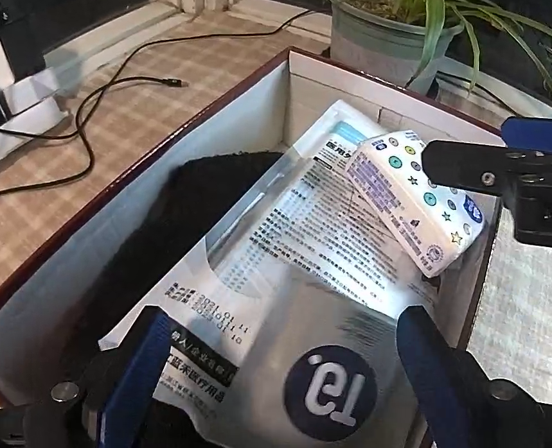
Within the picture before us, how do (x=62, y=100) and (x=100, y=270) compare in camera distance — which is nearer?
(x=100, y=270)

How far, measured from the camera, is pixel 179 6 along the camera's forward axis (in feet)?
1.799

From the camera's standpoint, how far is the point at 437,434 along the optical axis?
0.076m

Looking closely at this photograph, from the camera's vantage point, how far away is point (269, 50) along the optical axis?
0.492 m

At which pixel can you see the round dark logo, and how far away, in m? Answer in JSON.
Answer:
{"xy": [324, 398], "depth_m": 0.139}

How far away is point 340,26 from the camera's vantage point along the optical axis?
0.371 m

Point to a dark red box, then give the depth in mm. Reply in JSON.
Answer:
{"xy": [228, 122], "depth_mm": 264}

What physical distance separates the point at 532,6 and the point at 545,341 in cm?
39.7

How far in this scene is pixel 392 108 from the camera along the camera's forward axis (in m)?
0.284

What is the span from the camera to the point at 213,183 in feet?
0.719

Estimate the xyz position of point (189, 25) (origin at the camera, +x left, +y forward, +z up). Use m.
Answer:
(0.132, 0.535, 0.297)

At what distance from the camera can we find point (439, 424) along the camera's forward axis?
7.6cm

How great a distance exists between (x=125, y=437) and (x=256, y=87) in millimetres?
248

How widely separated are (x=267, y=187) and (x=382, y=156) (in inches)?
2.30

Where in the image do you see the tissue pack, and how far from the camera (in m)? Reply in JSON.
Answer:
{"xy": [408, 199], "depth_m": 0.182}

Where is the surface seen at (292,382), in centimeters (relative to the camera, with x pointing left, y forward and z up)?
(-0.6, 14.0, -5.9)

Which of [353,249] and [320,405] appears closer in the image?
[320,405]

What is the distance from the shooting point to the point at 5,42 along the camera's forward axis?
30.7 centimetres

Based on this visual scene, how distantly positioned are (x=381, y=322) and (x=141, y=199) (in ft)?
0.474

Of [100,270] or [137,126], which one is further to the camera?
[137,126]
